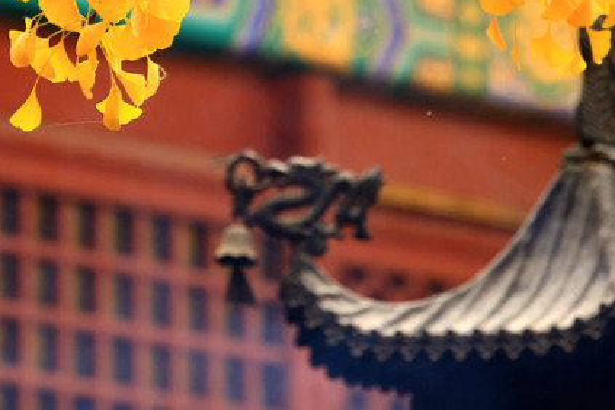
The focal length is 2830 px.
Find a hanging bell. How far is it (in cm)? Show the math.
Position in the image: (237, 262)
Opposite edges: (234, 224), (242, 304)
Apparent span = sqrt((242 - 234)^2 + (304 - 224)^2) = 80 px
Real span ≈ 14.1 cm
Depth = focal length * real span / apparent span = 2830 * 14.1 / 80 = 498.8 cm
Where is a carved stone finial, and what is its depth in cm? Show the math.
Position in the image: (300, 198)
Opposite edges: (226, 183), (367, 210)
Apparent span = sqrt((367 - 226)^2 + (210 - 183)^2) = 144 px
Real span ≈ 24.8 cm
Depth = focal length * real span / apparent span = 2830 * 24.8 / 144 = 487.4 cm
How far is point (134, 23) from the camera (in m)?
2.924
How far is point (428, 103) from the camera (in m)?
6.066
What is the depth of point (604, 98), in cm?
469.9
